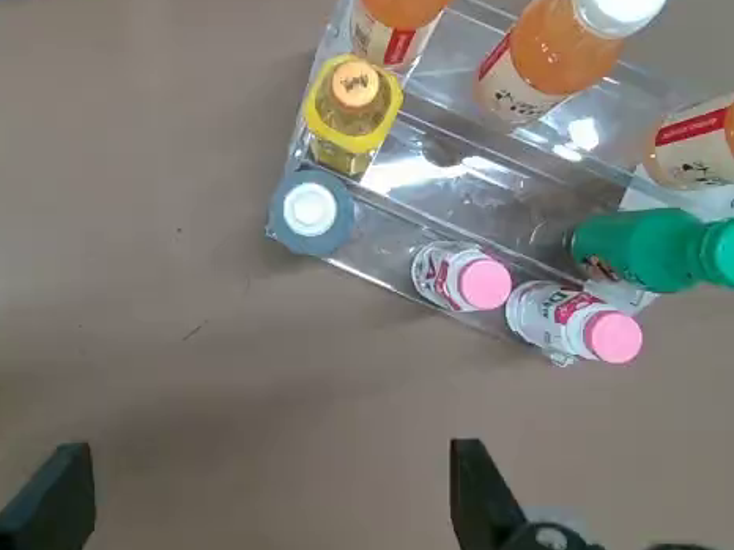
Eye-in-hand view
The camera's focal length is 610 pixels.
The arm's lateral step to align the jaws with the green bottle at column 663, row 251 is 26.0 cm right.
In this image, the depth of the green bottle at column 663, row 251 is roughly 43.3 cm.
